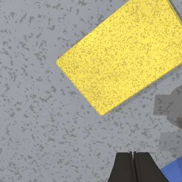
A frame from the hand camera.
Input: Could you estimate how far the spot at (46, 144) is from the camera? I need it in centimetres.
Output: 26.8 cm.
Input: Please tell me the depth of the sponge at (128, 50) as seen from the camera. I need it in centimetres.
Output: 19.1 cm.
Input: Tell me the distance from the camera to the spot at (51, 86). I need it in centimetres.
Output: 24.0 cm.
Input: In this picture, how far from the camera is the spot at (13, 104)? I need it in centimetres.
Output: 25.3 cm.
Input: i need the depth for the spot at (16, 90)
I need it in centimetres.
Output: 24.7 cm.
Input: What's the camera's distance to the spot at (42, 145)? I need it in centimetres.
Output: 26.9 cm.
